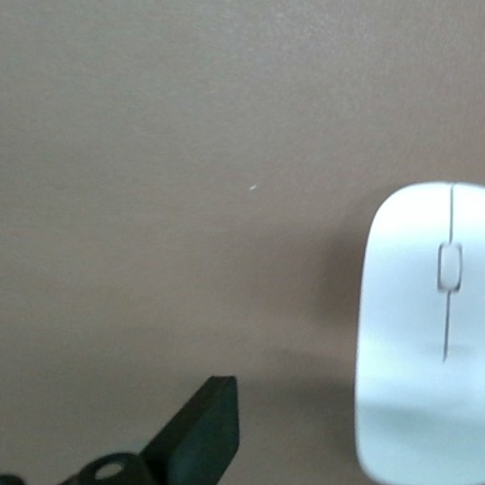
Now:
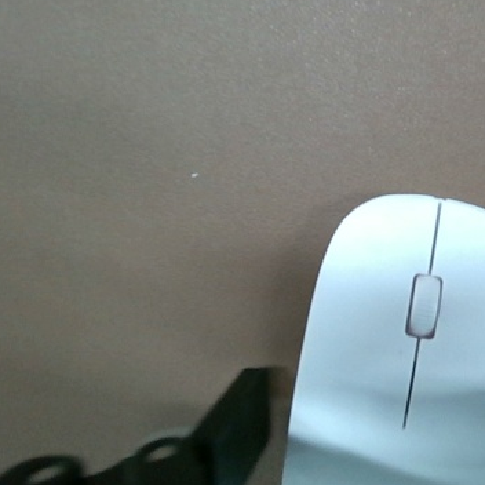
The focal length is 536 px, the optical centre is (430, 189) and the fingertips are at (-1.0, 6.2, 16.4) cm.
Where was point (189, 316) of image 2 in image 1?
[260, 301]
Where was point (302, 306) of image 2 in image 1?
[350, 282]
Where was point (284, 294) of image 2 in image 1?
[335, 274]
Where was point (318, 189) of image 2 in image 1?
[352, 187]
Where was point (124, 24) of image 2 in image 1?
[181, 73]
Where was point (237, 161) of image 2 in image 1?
[285, 173]
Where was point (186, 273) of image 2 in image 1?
[254, 267]
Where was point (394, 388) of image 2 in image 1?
[432, 334]
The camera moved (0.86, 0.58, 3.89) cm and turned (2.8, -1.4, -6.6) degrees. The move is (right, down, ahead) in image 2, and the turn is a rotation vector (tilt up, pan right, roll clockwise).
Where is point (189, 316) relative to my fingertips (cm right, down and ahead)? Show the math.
In image 1: (260, 301)
Lens distortion: small
Without the rotation = (260, 301) rotated by (-2.8, 1.4, 6.6) degrees = (259, 308)
Disparity in x = 259 − 189 = 70 px
Pixels from centre = 259 − 430 = -171 px
Depth = (focal length × move right − pixels from centre × move ahead) / disparity = (536 × 0.86 − (-171) × 3.89) / 70 = (460.96 − (-665.19)) / 70 = 1126.15 / 70 = 16.1 cm
Right of the camera = (x − centre x) × depth / focal length = (189 − 430) × 16.1 / 536 = -7.2 cm
Down from the camera = (y − centre y) × depth / focal length = (316 − 189) × 16.1 / 536 = 3.8 cm
Offset = (right, down, depth) − fingertips = (-7.2, 3.8, 16.1) − (-1.0, 6.2, 16.4) = (-6.2, -2.4, -0.3) cm
If I closed now, would that point be between the fingertips? no
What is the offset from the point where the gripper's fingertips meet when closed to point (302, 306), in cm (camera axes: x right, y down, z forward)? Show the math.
In image 1: (350, 282)
Lens distortion: small
Without the rotation = (350, 282) rotated by (-2.8, 1.4, 6.6) degrees = (351, 300)
Disparity in x = 351 − 302 = 49 px
Pixels from centre = 351 − 430 = -79 px
Depth = (focal length × move right − pixels from centre × move ahead) / disparity = (536 × 0.86 − (-79) × 3.89) / 49 = (460.96 − (-307.31)) / 49 = 768.27 / 49 = 15.7 cm
Right of the camera = (x − centre x) × depth / focal length = (302 − 430) × 15.7 / 536 = -3.7 cm
Down from the camera = (y − centre y) × depth / focal length = (306 − 189) × 15.7 / 536 = 3.4 cm
Offset = (right, down, depth) − fingertips = (-3.7, 3.4, 15.7) − (-1.0, 6.2, 16.4) = (-2.7, -2.8, -0.7) cm
If I closed now, would that point be between the fingertips? no
